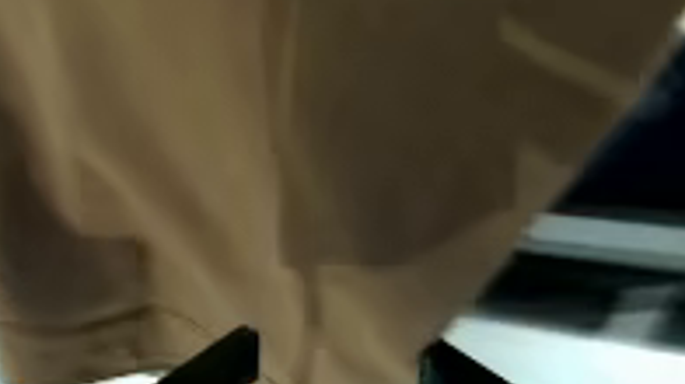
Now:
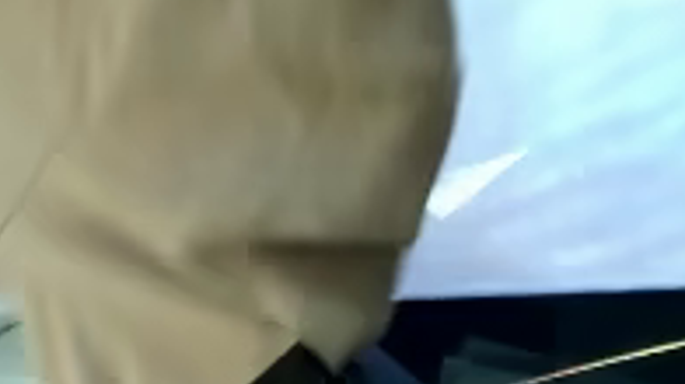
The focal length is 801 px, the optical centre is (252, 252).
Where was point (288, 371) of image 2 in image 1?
on the gripper
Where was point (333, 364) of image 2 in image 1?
on the gripper
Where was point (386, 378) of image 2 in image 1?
on the gripper
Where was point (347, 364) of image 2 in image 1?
on the gripper
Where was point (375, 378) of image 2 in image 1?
on the gripper
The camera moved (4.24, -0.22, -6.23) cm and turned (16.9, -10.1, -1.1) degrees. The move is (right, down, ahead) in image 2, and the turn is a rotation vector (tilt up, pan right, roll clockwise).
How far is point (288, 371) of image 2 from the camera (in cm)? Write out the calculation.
Match in image 1: it moves with the camera, so can't triangulate
Depth by eye ≈ 13.8 cm
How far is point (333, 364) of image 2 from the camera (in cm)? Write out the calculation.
Match in image 1: it moves with the camera, so can't triangulate
Depth by eye ≈ 14.2 cm
